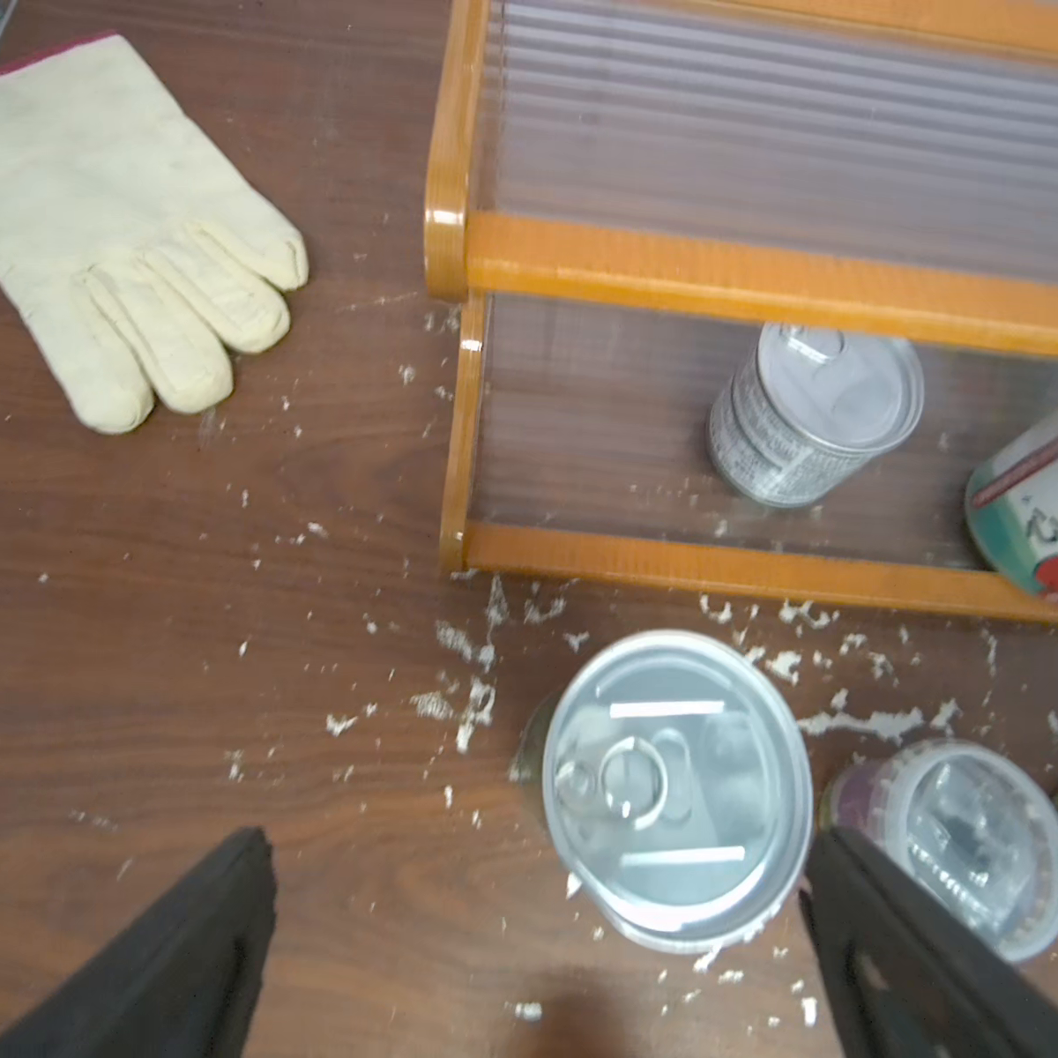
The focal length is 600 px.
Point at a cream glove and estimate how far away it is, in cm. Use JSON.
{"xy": [130, 244], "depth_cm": 31.8}
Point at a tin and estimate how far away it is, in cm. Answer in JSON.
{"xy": [676, 787], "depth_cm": 16.3}
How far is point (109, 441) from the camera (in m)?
0.300
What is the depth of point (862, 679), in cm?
29.9
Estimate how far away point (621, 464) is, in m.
0.320
